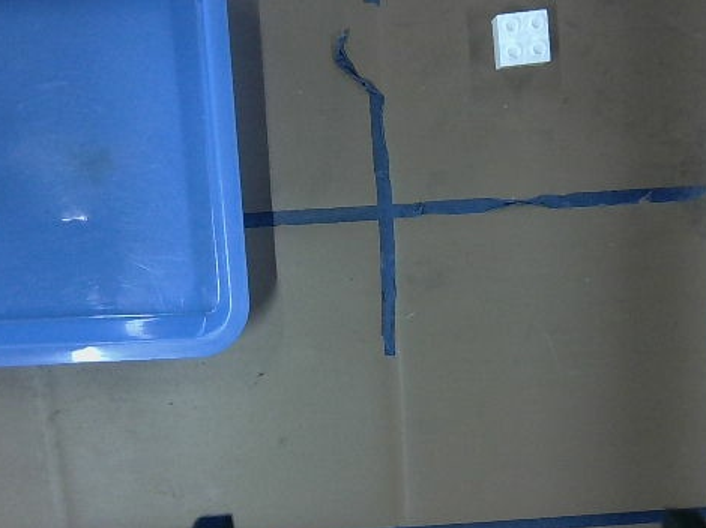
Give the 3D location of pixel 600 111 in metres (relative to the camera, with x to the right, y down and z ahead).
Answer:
(0.164, -0.102, 0.459)

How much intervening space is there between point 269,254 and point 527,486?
0.253 m

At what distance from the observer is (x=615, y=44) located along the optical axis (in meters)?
0.451

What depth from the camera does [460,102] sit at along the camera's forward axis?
1.509 feet

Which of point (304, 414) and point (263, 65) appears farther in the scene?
point (304, 414)

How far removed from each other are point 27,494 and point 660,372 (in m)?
0.465

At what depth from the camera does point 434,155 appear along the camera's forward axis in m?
0.466

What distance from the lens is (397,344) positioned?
48.9 centimetres

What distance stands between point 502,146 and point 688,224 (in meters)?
0.141

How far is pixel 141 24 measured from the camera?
0.458 m

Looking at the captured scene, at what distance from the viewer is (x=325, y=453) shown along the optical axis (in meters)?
0.504

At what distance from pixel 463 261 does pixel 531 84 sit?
0.126 metres

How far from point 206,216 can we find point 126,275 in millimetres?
69

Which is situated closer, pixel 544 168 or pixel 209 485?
pixel 544 168

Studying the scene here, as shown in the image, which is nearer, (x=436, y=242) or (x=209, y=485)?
(x=436, y=242)

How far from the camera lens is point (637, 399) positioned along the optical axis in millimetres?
491

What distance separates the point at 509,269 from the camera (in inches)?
18.82

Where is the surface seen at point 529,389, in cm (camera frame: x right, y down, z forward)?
(12.6, 9.0, 49.2)

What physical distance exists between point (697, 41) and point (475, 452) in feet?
1.049

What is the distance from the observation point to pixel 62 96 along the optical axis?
0.467 metres

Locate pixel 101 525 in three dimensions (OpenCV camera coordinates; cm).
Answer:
(-18.4, 19.3, 52.0)
